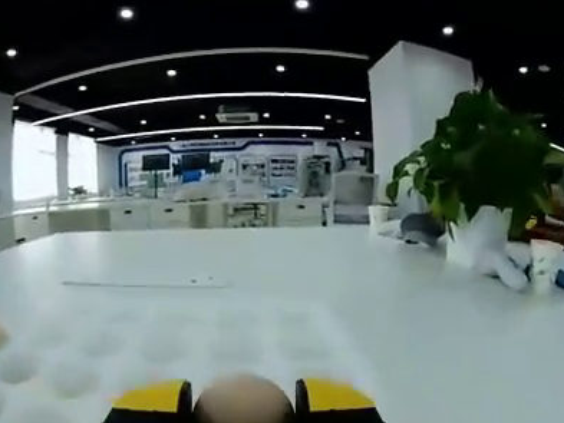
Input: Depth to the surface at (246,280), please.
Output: Roughly 48.4 cm.
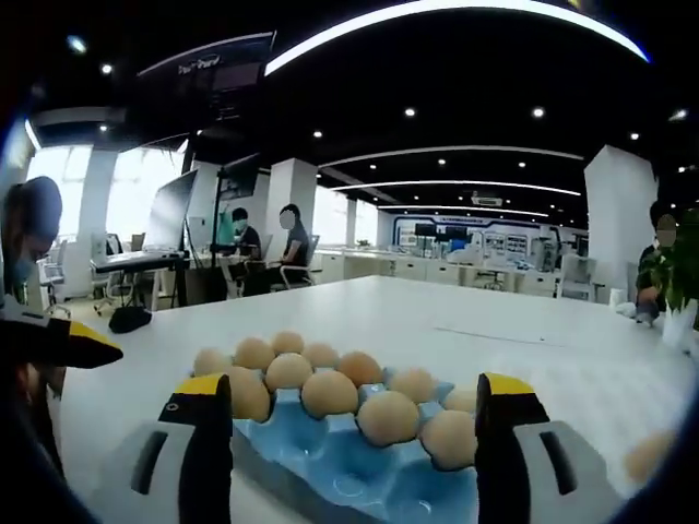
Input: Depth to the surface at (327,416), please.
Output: Roughly 13.3 cm.
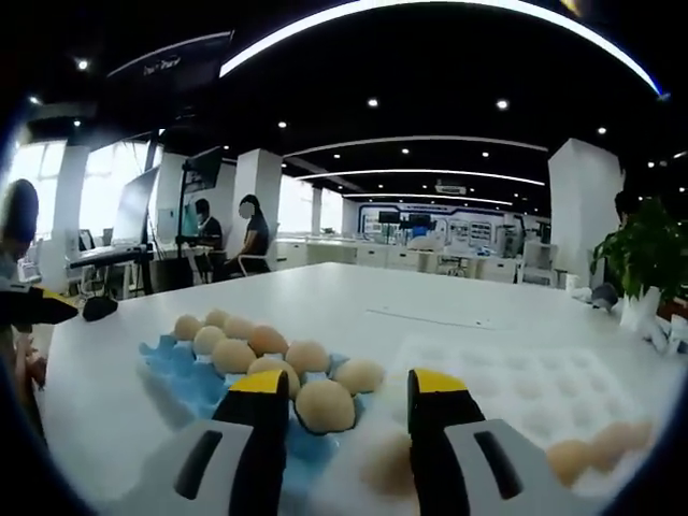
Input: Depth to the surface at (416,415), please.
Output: Roughly 6.9 cm.
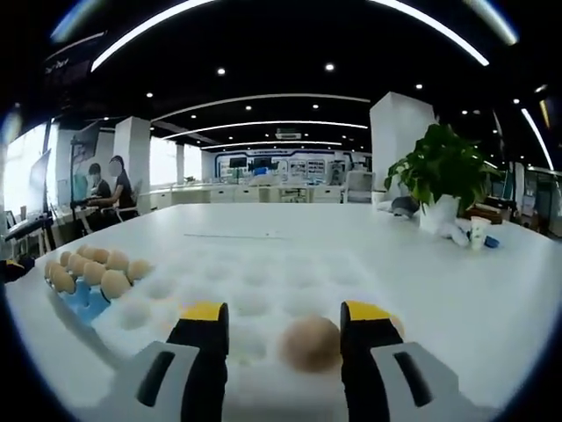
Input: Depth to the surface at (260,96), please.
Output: Roughly 347.8 cm.
